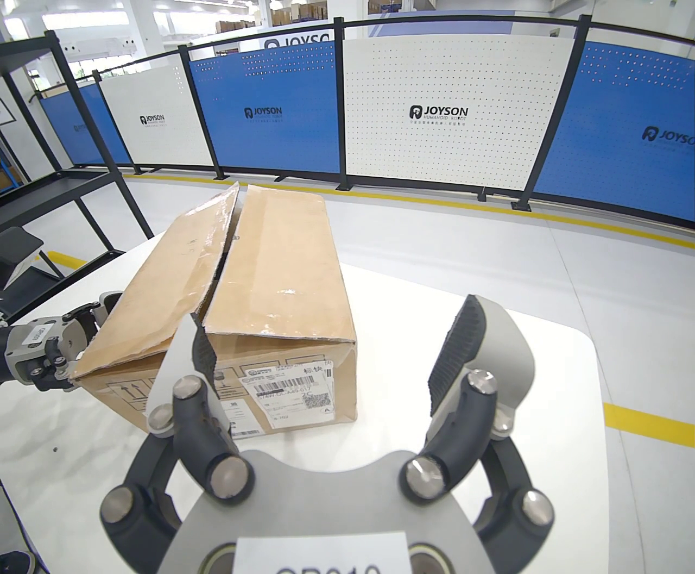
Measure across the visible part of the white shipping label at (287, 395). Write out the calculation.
Physical size ≈ 7.7 cm
Edges: (254, 400), (333, 390)
Apparent size = √((333 − 254)² + (400 − 390)²) = 80 px
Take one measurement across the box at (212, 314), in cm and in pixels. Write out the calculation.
Physical size ≈ 23.5 cm
Edges: (99, 332), (346, 294)
Apparent size = √((346 − 99)² + (332 − 294)²) = 250 px
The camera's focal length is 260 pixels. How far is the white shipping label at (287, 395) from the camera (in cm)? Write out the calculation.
Depth = focal length × physical size / apparent size = 260 × 7.7 / 80 = 25.0 cm
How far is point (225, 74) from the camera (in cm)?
219.8
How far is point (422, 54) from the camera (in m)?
1.718
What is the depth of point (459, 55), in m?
1.649
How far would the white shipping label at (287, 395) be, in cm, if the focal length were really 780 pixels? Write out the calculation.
Depth = focal length × physical size / apparent size = 780 × 7.7 / 80 = 75.1 cm
